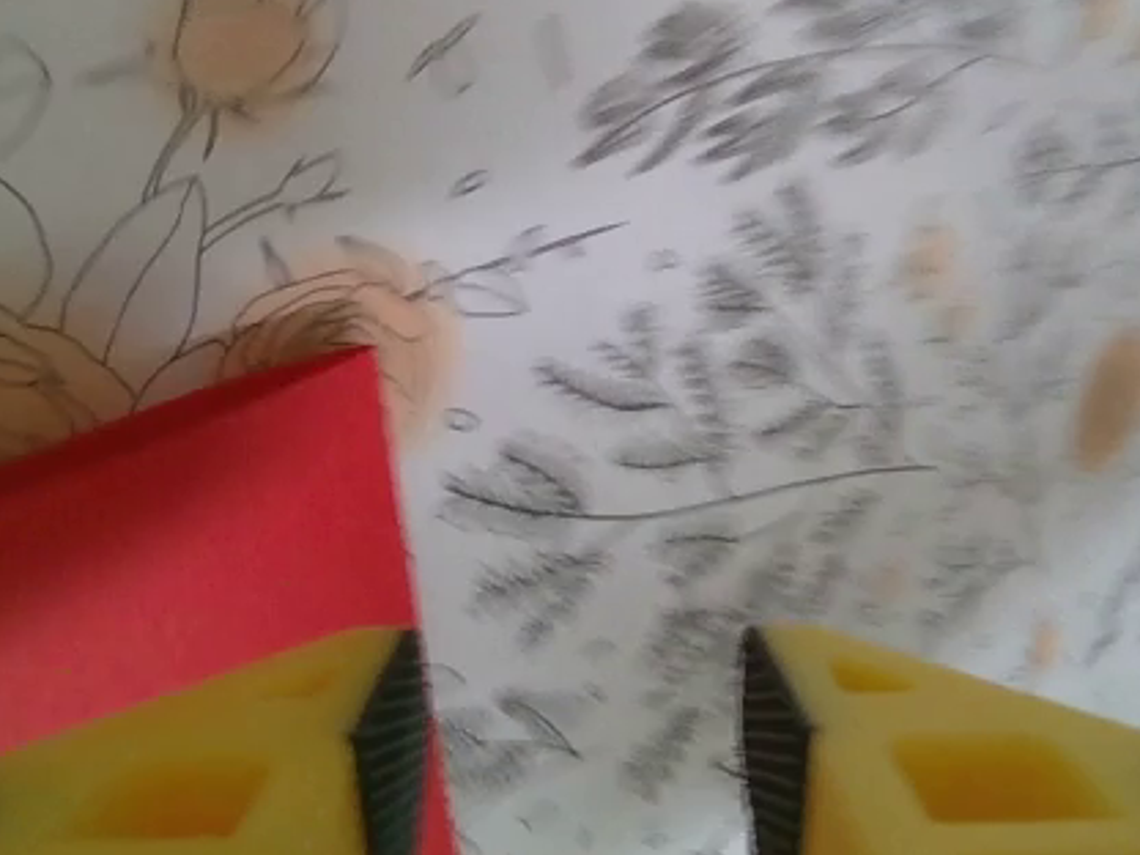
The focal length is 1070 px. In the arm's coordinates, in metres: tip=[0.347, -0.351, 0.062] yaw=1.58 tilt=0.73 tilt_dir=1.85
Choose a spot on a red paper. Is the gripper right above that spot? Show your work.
Red paper: at (209, 533)
Where the gripper would land: (352, 511)
Gap right in the image ≈ -0.017 m
Gap up in the image ≈ 0.003 m
Image right, in the arm's axes = (cos(yaw), sin(yaw)) = (cos(1.58), sin(1.58)) = (-0.009, 1.000)
Image up, in the arm's axes = (-sin(yaw), cos(yaw)) = (-1.000, -0.009)
Move = gap right × image right + gap up × image up = -0.017 × (-0.009, 1.000) + 0.003 × (-1.000, -0.009) = (-0.003, -0.017) m
New position = tip + move = (0.347, -0.351) + (-0.003, -0.017) = (0.344, -0.368) m
Distance to move = √((-0.003)² + (-0.017)²) = 0.017 m
Lined up (within 0.02 m)? 0.017 < 0.02, so yes
